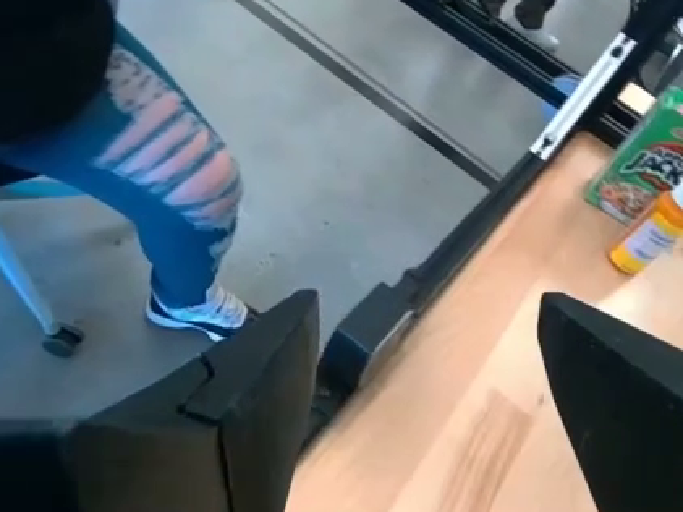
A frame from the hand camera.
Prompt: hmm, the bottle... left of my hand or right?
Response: Right.

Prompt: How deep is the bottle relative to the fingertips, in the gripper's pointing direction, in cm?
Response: 30.2 cm.

